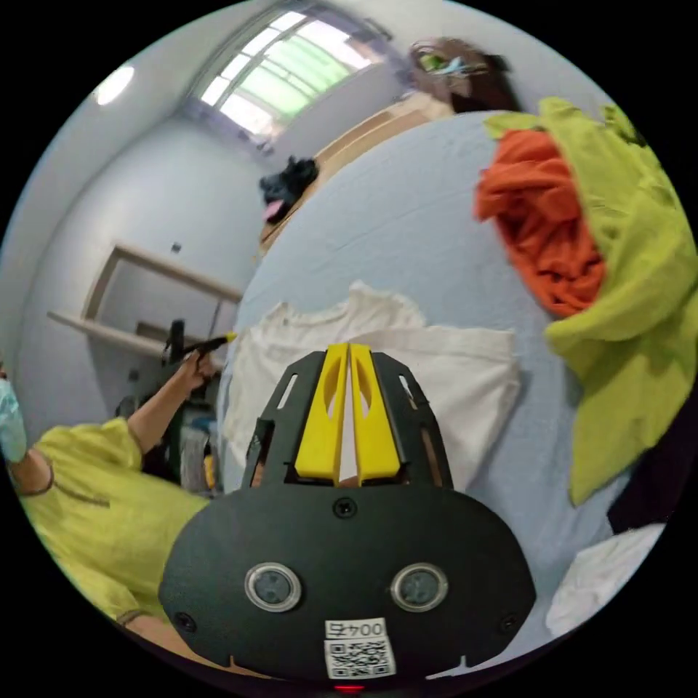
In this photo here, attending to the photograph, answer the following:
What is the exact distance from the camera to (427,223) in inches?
9.94

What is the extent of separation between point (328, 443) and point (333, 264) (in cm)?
36.9

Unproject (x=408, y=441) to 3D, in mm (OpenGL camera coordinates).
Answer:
(21, -31, -67)

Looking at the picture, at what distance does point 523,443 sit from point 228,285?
2394 millimetres

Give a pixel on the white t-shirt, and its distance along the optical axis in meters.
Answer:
[437,363], 0.183 meters

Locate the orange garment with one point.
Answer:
[544, 226]

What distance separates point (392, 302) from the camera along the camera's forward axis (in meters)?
0.248

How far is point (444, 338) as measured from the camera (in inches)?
7.04

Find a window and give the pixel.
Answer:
[283,77]

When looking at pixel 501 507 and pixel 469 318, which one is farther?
pixel 469 318

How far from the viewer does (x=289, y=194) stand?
133.9 cm

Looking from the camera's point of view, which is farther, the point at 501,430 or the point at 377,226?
the point at 377,226

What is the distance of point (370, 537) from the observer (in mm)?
39

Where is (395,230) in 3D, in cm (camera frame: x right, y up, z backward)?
(7.2, 20.1, -28.9)

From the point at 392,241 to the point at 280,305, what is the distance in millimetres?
278

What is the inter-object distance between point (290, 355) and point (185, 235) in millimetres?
2199

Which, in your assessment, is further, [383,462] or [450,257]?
[450,257]

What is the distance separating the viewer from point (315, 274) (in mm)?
404

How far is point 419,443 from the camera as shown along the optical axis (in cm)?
6.6

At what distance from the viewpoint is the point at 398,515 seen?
0.043 m
